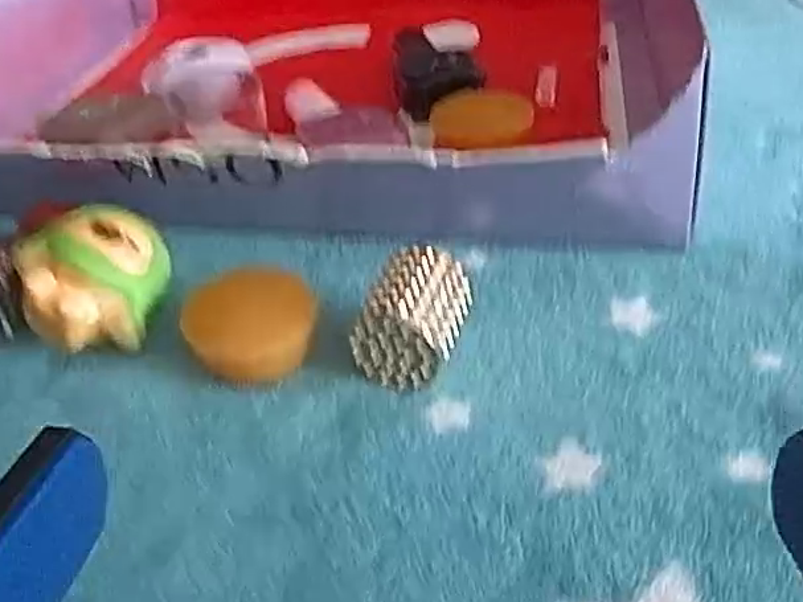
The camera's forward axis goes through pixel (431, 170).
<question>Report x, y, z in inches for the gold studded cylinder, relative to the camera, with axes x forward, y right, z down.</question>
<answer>7.6, -0.2, 1.1</answer>
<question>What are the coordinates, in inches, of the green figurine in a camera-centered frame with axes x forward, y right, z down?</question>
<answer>8.1, -3.7, 0.8</answer>
